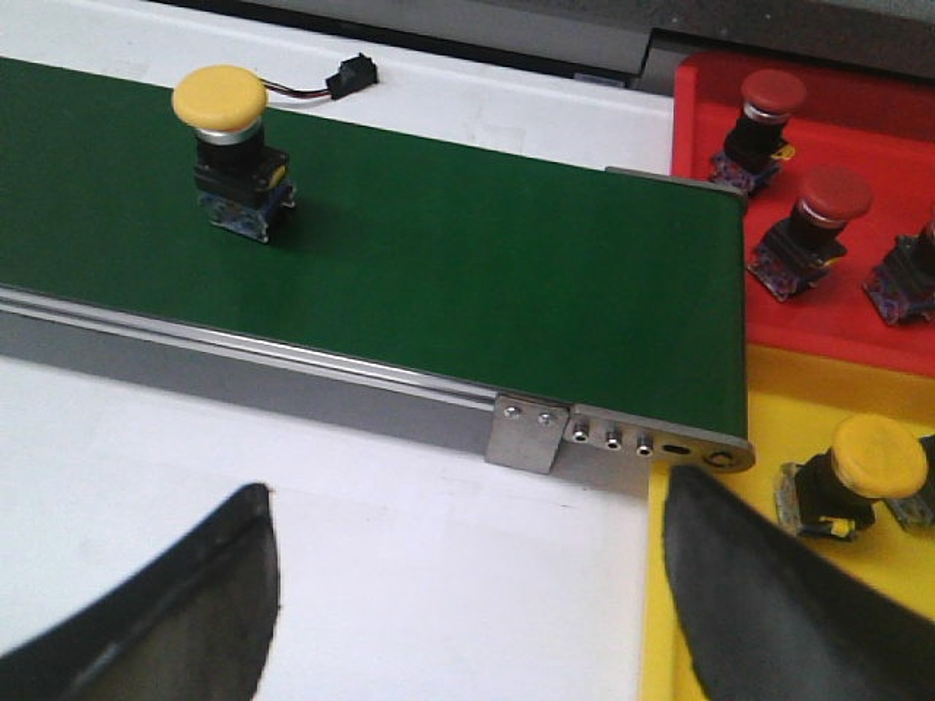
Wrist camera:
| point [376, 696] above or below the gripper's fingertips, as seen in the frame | Below. |
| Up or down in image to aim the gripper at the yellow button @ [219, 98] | Up. |
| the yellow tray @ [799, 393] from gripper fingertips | 12.9 in. |
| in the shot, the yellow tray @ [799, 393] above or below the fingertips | Above. |
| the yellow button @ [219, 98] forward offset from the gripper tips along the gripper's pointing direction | 8.7 in. |
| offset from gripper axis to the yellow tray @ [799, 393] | Right: 7.2 in; down: 3.8 in. |
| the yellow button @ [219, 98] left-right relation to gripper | Left. |
